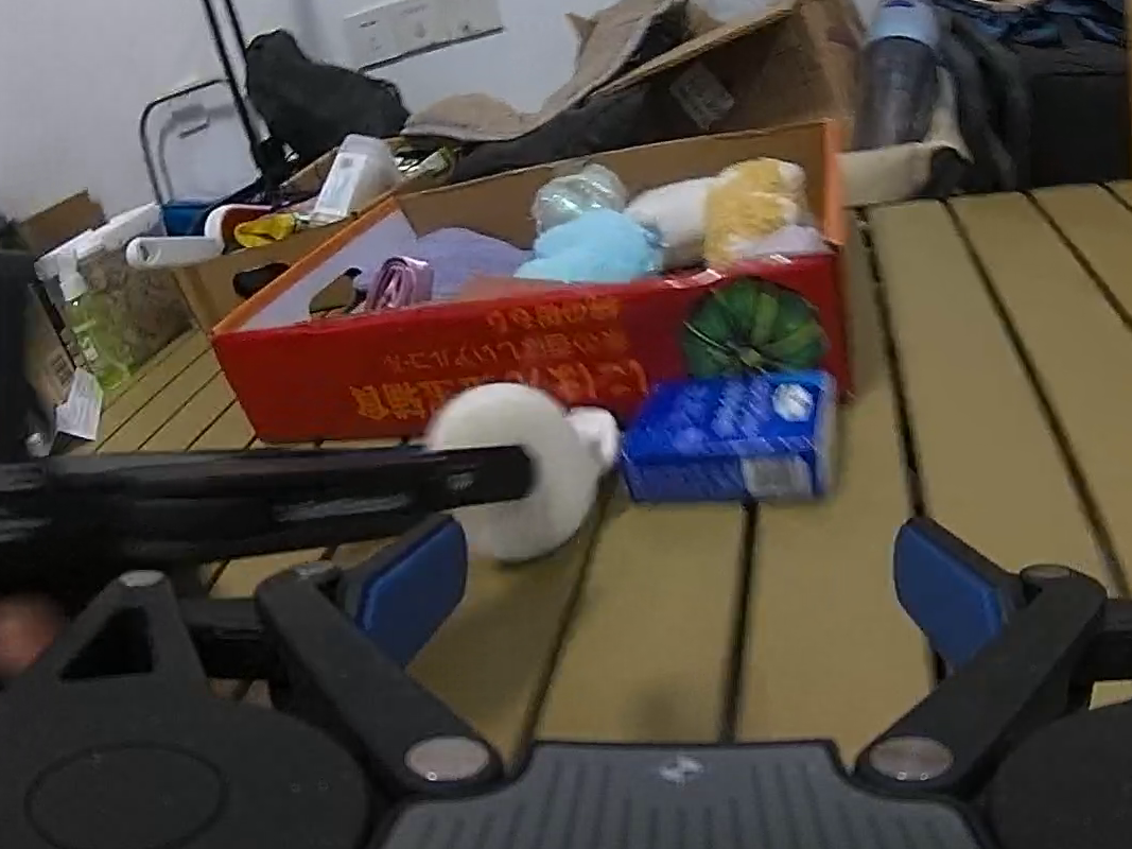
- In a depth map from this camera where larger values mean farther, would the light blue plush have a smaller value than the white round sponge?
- No.
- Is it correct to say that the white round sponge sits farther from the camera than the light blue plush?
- No.
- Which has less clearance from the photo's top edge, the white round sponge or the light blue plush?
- The light blue plush.
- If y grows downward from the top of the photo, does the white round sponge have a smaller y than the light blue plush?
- No.
